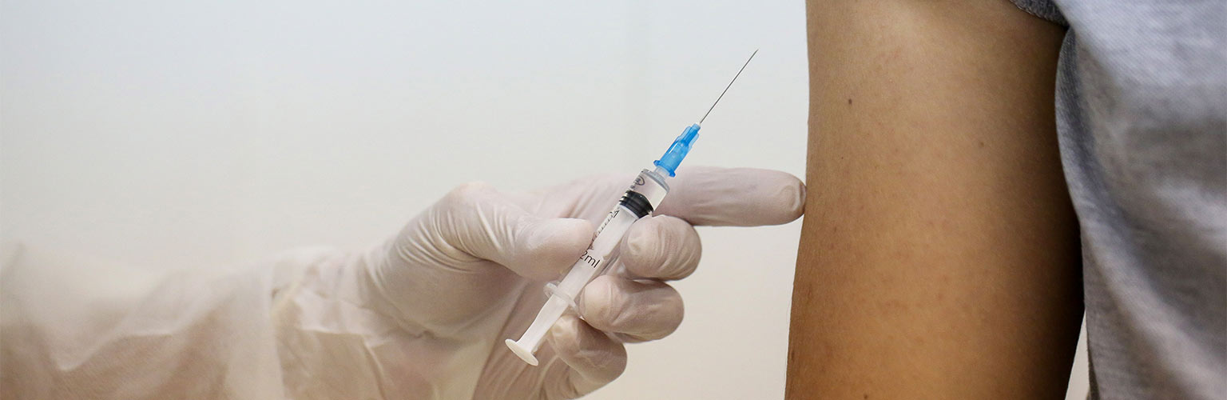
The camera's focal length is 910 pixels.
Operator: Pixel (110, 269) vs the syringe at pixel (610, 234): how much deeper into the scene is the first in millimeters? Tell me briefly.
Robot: by 85 mm
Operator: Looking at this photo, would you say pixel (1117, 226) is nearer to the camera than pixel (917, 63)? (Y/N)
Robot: Y.
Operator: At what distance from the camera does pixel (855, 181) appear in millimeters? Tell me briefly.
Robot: Looks like 242 mm.
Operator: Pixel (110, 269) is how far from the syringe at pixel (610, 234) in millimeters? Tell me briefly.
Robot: Estimated: 227 mm.
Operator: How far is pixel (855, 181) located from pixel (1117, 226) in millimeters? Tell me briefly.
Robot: It comes to 63 mm.
